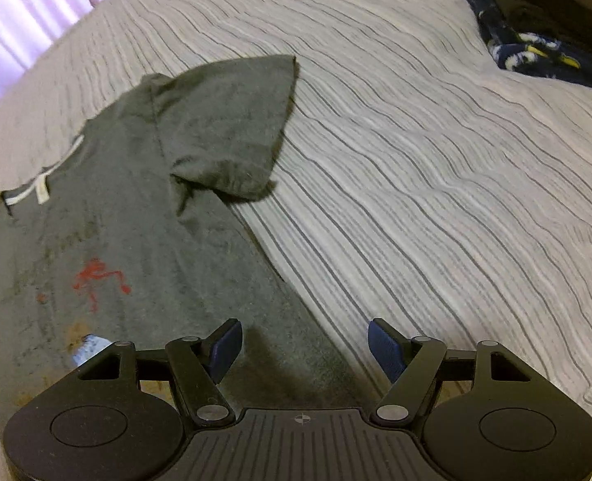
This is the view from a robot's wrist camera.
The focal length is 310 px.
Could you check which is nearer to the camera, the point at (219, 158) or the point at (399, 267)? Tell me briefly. The closer one is the point at (399, 267).
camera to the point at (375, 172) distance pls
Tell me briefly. It's about 19.1 cm away.
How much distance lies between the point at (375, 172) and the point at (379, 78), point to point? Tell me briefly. Around 9.8 cm, point to point.
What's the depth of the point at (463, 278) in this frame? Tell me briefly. 15.2 cm from the camera.
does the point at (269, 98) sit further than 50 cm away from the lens no
